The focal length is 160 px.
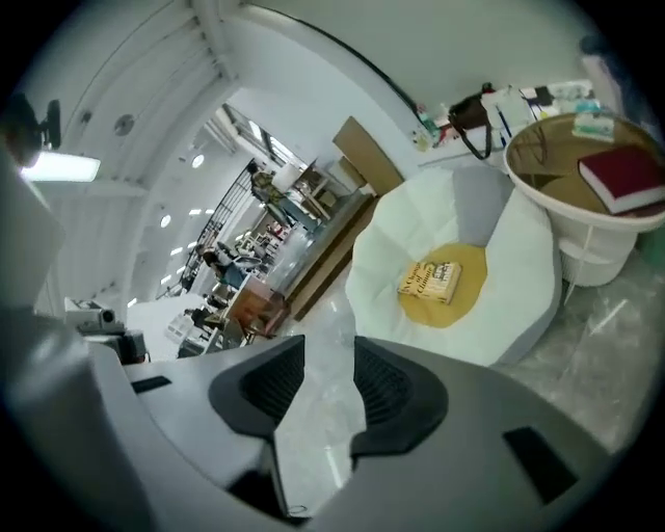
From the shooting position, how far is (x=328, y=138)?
174.8 cm

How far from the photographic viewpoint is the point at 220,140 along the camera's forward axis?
4.526 m

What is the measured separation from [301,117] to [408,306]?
246.7cm

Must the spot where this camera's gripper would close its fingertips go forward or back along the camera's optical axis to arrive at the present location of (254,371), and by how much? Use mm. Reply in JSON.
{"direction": "back", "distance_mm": 50}

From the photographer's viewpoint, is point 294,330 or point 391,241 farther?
point 294,330

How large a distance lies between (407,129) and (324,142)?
1.377m

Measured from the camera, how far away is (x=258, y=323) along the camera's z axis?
7.671ft

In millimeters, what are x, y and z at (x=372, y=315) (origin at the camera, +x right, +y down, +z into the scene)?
(174, 226, 655)

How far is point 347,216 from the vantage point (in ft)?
6.873

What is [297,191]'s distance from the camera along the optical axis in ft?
7.482

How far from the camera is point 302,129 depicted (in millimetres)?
1906

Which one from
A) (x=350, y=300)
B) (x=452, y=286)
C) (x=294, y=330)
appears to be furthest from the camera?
(x=294, y=330)

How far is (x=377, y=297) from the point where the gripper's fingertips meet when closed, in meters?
0.636

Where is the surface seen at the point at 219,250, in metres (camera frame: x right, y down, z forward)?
(-1.923, -0.216, 2.350)

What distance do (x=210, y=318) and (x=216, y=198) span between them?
561.0cm

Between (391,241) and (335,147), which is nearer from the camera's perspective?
(391,241)

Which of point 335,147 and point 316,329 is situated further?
point 335,147

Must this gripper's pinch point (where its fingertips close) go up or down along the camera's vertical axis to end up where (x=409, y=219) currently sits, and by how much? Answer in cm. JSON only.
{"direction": "up", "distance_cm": 27.5}

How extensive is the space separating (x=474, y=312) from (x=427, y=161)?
120.3cm

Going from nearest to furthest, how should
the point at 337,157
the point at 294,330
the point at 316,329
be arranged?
the point at 316,329 < the point at 294,330 < the point at 337,157

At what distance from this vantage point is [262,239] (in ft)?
17.563

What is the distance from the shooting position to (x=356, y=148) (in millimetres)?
1505

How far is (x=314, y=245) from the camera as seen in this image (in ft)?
7.810

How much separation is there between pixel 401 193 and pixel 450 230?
1.012 feet

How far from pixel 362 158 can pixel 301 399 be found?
245.4 cm

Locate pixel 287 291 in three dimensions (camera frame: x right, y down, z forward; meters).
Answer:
(-0.664, 0.410, 2.246)

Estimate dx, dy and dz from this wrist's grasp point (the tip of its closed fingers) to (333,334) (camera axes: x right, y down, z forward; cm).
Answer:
(1.1, 53.7, 114.3)
